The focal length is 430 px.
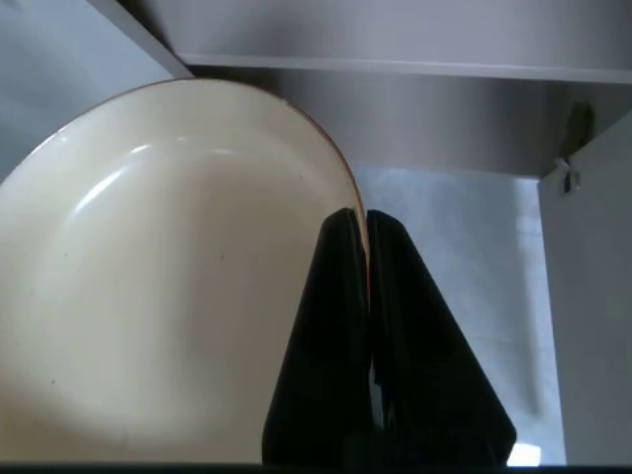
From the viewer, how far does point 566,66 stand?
31.9 centimetres

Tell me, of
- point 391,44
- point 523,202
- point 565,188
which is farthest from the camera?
point 523,202

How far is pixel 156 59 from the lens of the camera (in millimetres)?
361

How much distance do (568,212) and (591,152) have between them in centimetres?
8.9

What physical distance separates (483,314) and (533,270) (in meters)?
0.107

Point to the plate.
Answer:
(134, 316)

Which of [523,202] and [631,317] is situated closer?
[631,317]

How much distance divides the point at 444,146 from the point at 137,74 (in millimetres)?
432

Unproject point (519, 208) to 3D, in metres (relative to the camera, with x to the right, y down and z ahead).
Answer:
(0.335, -0.047, 0.699)

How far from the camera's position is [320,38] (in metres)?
0.370

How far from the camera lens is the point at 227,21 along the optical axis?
0.383 meters

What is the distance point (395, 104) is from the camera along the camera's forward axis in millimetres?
655

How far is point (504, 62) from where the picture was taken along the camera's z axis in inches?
13.02

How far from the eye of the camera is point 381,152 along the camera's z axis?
660mm

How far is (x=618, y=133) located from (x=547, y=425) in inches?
19.40

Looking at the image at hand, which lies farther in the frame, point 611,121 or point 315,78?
point 315,78

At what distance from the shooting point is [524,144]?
0.612 m

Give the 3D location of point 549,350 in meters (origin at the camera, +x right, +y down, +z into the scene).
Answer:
(0.372, 0.181, 0.671)
